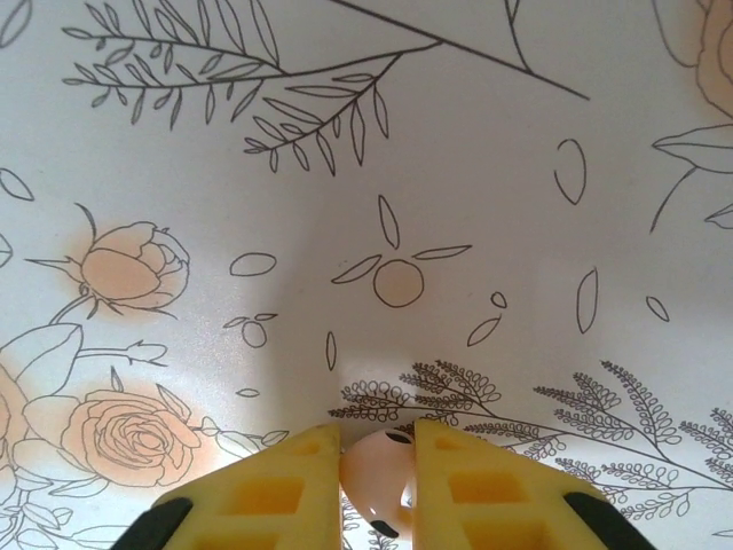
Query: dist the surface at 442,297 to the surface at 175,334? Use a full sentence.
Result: The distance from the surface at 442,297 to the surface at 175,334 is 5.0cm.
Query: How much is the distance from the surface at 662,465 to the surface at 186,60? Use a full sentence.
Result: The surface at 662,465 and the surface at 186,60 are 12.3cm apart.
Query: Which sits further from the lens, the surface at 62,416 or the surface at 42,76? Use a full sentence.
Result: Of the surface at 42,76 and the surface at 62,416, the more remote from the camera is the surface at 62,416.
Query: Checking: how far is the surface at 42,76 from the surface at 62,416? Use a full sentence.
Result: From the surface at 42,76 to the surface at 62,416 it is 6.5cm.
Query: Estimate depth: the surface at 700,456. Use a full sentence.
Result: The z-distance from the camera to the surface at 700,456 is 9.7cm.
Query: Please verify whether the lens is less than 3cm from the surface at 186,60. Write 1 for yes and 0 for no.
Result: 0
